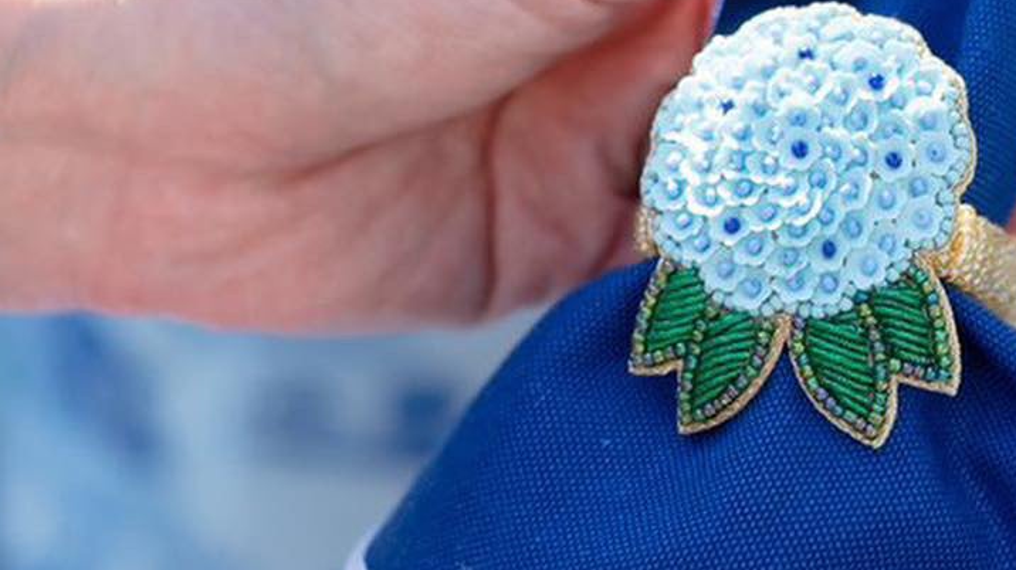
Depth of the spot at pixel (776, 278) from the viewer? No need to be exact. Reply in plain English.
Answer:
The camera is separated from the spot at pixel (776, 278) by 62 centimetres.
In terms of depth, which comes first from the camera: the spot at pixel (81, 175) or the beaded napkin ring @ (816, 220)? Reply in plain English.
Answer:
Of the beaded napkin ring @ (816, 220) and the spot at pixel (81, 175), the one nearer the lens is the beaded napkin ring @ (816, 220).
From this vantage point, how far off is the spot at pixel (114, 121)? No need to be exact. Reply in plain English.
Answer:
The distance between the lens and the spot at pixel (114, 121) is 73 centimetres.
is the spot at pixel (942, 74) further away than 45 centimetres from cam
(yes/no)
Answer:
yes
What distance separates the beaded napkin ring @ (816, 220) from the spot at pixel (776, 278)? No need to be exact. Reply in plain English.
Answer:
Measured in 3D, the distance from the beaded napkin ring @ (816, 220) to the spot at pixel (776, 278) is 1 centimetre.
